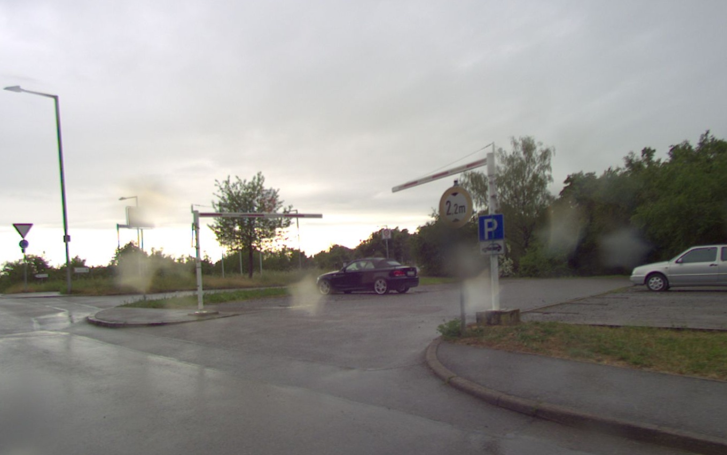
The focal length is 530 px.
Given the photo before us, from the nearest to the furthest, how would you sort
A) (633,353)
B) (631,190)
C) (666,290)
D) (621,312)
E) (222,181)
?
(633,353) → (621,312) → (666,290) → (631,190) → (222,181)

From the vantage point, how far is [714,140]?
28.9 m

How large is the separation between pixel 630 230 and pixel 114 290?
31438mm

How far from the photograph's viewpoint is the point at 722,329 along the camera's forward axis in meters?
6.70

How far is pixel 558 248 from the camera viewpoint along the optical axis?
34468 mm

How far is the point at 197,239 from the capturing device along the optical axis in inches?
487

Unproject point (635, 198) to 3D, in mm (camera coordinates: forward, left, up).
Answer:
(30996, -15708, 1617)

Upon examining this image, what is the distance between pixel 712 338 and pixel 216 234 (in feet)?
110

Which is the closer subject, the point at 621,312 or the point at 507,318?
the point at 507,318

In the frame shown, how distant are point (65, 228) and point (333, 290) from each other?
11.8 m

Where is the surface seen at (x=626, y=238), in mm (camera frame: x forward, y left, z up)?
(35949, -17648, -719)

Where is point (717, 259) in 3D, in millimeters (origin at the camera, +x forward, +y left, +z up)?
(15820, -10464, -930)

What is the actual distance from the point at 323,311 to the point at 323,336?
12.8 ft

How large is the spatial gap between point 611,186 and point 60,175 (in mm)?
33893

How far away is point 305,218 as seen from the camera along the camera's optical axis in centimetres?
1337

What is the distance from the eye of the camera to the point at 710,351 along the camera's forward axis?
6.01 m

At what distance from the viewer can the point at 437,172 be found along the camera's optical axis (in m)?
9.33

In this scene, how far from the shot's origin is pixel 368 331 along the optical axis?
8.88 metres

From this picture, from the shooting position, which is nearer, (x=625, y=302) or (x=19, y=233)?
(x=625, y=302)

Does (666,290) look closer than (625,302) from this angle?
No

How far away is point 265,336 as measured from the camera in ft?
30.3

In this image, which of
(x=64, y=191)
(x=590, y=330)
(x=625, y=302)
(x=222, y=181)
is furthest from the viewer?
(x=222, y=181)

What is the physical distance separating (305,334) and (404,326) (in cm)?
170
